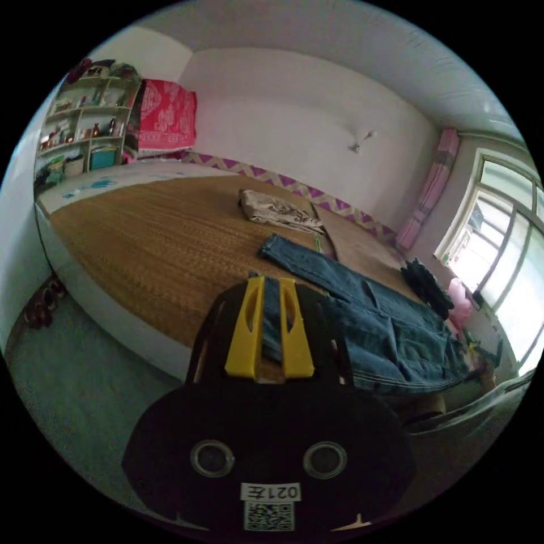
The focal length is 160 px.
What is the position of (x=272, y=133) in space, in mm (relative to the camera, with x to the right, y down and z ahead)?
(-33, -1674, 1418)

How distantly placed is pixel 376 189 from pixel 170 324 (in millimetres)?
2407

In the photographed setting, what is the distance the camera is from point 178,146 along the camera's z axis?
1.30 metres

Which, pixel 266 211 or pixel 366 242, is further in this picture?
pixel 366 242

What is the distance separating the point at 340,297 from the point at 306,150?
74.66 inches

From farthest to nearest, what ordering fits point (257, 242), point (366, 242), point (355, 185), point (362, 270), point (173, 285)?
point (355, 185) > point (366, 242) > point (362, 270) > point (257, 242) > point (173, 285)

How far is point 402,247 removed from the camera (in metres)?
1.76

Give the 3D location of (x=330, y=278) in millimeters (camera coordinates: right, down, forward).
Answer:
(169, 5, 470)

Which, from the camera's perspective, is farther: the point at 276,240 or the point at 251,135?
the point at 251,135

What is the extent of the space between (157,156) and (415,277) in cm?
270.8

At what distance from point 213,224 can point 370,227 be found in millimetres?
2185

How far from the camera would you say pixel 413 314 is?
539 millimetres

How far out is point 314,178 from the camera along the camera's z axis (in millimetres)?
1696

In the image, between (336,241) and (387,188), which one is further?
(387,188)

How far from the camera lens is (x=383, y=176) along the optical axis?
154.4 cm

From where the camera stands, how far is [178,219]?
42.5cm

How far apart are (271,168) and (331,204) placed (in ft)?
2.86

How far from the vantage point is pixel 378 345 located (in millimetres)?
327

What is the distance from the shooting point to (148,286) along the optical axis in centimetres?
22.2

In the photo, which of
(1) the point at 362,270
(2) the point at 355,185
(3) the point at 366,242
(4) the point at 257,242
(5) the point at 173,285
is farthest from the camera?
(2) the point at 355,185

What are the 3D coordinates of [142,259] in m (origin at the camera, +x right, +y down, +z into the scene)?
(-0.267, -0.036, 0.256)

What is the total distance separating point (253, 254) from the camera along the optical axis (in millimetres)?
412

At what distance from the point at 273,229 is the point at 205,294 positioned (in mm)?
410
